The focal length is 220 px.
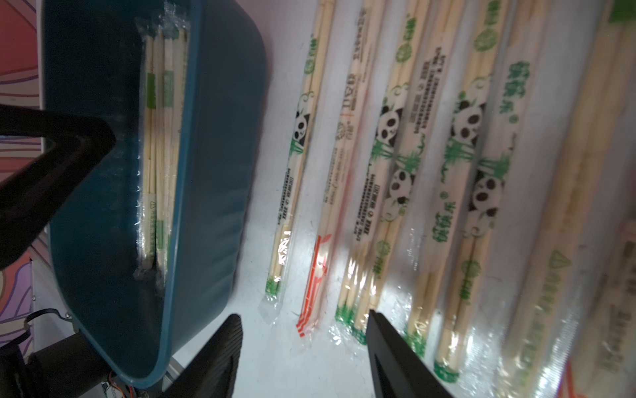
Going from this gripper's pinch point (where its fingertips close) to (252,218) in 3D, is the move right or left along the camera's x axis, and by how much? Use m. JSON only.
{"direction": "left", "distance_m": 0.043}

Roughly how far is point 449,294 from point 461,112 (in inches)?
3.23

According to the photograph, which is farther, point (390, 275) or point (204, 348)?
point (390, 275)

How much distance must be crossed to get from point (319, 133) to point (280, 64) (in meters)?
0.050

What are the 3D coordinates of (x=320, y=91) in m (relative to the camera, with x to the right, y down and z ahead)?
(0.006, -0.060, 0.134)

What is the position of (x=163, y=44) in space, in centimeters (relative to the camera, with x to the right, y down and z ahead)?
(-11.7, -11.5, 17.9)

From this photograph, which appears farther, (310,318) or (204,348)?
(310,318)

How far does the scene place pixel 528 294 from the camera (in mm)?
98

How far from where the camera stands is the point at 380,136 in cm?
11.9

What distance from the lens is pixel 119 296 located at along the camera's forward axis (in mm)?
198

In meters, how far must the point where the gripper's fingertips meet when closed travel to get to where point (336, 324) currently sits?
0.059

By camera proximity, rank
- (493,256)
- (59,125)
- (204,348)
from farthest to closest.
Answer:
(59,125) → (493,256) → (204,348)

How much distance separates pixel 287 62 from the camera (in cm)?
14.2

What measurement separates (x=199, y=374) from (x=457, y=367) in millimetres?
122

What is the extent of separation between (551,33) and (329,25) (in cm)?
9.9

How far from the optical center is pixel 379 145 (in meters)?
0.120

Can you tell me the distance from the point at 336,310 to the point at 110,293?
203 mm

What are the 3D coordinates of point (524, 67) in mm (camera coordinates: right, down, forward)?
(88, -50, 91)

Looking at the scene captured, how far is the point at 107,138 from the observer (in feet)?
0.472

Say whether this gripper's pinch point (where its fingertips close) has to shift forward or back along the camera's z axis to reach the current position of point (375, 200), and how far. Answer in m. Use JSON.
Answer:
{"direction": "forward", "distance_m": 0.028}

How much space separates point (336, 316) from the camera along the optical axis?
143mm

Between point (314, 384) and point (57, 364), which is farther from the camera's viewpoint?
point (57, 364)

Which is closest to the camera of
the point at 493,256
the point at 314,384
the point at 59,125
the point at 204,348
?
the point at 204,348

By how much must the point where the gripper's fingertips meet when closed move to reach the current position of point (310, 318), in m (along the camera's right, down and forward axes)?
(0.000, 0.023, 0.053)

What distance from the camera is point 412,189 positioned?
0.118 meters

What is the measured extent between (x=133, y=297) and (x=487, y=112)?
0.938 ft

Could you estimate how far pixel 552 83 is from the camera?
90 millimetres
